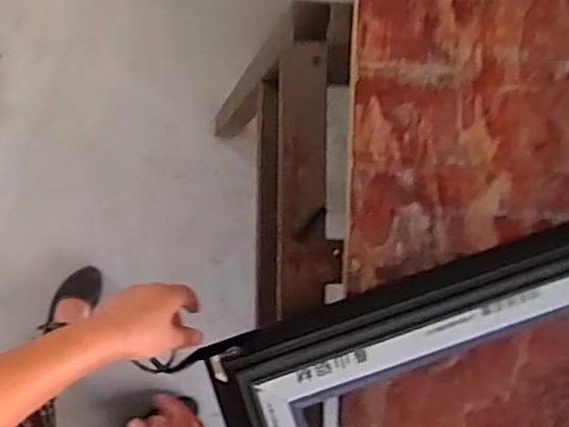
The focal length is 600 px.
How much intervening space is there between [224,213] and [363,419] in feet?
2.31

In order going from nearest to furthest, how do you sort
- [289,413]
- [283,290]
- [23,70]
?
[289,413], [283,290], [23,70]

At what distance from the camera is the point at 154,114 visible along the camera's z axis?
1333mm

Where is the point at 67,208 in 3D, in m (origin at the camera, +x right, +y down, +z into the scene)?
(-0.486, -0.011, 1.280)

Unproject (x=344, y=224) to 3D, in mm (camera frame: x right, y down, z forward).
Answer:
(59, 11, 682)

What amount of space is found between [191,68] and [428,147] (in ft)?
2.64

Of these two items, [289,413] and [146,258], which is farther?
[146,258]

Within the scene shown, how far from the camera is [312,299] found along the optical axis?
68.5 centimetres

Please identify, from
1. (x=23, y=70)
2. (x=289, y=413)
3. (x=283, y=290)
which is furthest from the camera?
(x=23, y=70)

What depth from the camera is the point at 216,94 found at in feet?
4.50

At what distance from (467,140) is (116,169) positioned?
0.81m

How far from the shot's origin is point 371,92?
0.69 m

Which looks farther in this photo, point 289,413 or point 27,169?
point 27,169

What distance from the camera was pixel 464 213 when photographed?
0.71 metres

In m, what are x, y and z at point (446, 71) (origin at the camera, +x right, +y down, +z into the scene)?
(0.171, -0.157, 0.712)

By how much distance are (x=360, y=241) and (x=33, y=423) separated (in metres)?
0.45

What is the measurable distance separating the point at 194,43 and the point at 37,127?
40.9 cm

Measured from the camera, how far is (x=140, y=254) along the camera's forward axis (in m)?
1.28

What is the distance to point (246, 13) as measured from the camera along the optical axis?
4.500ft

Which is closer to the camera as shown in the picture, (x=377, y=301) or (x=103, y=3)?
(x=377, y=301)

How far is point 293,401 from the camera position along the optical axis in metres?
0.57

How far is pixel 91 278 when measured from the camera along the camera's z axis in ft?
4.20

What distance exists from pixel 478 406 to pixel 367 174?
0.905 ft
